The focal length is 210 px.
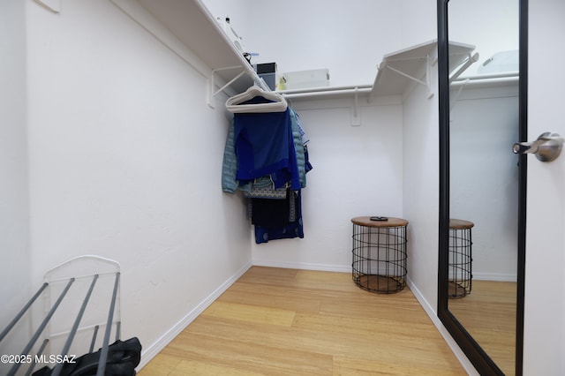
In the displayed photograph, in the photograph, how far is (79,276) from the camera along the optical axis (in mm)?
772

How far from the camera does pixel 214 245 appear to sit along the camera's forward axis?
1.67 m

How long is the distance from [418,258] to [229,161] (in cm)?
173

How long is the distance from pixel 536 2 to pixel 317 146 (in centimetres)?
167

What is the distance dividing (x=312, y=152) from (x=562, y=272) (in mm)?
1874

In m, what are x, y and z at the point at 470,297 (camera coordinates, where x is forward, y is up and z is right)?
(1.01, -0.53, 0.91)

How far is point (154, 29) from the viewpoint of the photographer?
112cm

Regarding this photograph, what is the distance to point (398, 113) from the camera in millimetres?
2088

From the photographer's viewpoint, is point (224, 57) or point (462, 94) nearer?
point (462, 94)

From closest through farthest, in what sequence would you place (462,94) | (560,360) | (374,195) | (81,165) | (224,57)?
(560,360)
(81,165)
(462,94)
(224,57)
(374,195)

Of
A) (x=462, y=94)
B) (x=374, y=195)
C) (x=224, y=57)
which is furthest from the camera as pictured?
(x=374, y=195)

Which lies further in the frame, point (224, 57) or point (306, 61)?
point (306, 61)

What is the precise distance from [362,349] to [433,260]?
730 mm

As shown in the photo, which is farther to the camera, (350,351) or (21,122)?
(350,351)

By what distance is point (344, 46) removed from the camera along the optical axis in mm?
2236

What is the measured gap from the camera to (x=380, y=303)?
5.34ft

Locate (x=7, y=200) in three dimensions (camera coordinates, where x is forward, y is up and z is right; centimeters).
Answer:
(61, -4, -80)

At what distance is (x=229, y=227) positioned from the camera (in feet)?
6.25

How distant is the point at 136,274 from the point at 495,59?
72.9 inches

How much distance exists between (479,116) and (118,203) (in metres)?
1.66

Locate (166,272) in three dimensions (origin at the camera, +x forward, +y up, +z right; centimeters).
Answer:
(119, -48, -66)

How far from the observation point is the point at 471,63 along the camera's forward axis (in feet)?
3.25

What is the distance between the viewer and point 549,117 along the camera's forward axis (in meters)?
0.64
